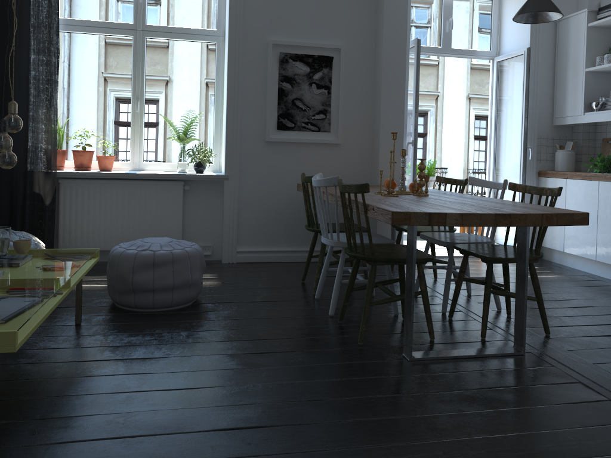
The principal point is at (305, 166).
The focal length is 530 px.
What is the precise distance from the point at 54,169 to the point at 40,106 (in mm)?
503

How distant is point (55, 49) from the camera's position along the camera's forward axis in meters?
4.16

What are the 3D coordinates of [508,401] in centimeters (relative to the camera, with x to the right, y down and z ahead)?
(81, 94, 209)

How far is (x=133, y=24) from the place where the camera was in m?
4.84

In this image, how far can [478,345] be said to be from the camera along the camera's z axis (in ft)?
8.89

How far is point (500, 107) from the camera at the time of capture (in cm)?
1683

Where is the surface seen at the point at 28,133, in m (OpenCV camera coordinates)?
(-2.18, -0.26, 4.13)

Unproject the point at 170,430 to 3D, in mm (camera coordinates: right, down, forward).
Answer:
(-459, 900, 1792)

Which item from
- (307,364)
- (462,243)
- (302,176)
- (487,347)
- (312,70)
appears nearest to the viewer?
(307,364)

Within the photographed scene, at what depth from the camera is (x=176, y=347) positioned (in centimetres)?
256

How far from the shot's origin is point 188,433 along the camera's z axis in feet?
5.82

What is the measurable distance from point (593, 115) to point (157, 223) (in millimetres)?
3951

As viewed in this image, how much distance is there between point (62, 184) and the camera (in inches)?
170

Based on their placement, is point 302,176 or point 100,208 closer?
point 302,176

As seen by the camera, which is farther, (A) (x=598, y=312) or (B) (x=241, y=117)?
(B) (x=241, y=117)

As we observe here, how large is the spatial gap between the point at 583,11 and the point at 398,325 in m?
3.58

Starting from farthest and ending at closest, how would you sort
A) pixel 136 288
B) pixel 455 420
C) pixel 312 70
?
pixel 312 70 → pixel 136 288 → pixel 455 420

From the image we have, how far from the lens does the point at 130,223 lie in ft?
14.6

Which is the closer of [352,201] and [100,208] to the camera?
[352,201]

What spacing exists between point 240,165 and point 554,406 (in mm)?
3123

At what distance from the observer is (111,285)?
10.4 ft

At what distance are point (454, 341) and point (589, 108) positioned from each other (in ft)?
10.2

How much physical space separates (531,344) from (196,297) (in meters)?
1.97
